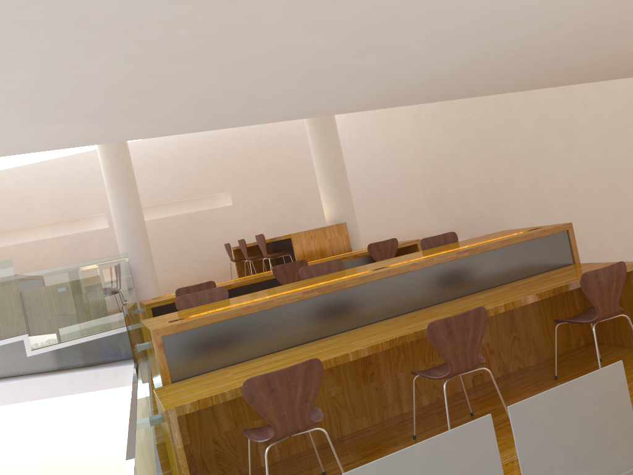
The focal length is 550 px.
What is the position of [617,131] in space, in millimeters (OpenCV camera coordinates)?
(2890, -1019, 5268)

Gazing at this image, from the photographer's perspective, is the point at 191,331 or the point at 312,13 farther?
the point at 191,331

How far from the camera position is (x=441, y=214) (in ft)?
26.6

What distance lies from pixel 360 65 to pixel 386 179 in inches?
330

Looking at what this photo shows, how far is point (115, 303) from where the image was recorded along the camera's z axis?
19.3 feet

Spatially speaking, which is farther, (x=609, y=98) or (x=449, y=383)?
(x=609, y=98)

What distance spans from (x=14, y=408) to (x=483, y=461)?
9.25 meters

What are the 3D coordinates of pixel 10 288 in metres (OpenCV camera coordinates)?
(-3.05, 0.51, 5.46)

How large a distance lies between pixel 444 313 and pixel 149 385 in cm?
218

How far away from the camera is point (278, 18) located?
0.74 m

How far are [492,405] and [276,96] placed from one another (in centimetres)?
281

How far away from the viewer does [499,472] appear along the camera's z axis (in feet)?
4.91

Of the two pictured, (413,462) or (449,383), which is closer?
(413,462)

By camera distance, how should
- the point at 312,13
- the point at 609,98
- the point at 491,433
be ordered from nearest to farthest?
1. the point at 312,13
2. the point at 491,433
3. the point at 609,98

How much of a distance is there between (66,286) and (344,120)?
20.3 ft

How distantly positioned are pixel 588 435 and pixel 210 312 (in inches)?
89.9

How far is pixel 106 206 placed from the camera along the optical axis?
937cm

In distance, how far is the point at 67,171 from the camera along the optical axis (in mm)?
9185

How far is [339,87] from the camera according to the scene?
117 centimetres

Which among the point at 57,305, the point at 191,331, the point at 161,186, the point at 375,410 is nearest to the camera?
the point at 191,331

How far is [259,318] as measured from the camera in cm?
326

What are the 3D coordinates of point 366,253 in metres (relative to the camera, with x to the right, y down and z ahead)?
(0.56, 0.18, 6.21)

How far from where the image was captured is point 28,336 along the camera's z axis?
5.49 m
